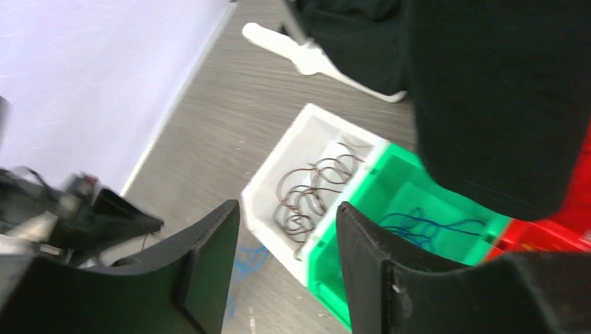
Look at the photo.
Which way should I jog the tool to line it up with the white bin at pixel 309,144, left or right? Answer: right
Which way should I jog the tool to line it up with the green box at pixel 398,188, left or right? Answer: right
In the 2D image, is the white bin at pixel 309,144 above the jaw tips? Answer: yes
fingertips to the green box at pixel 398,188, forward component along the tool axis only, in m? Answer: 0.126 m
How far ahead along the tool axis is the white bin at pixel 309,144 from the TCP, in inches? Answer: 7.9 in
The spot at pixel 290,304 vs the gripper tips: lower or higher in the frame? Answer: lower
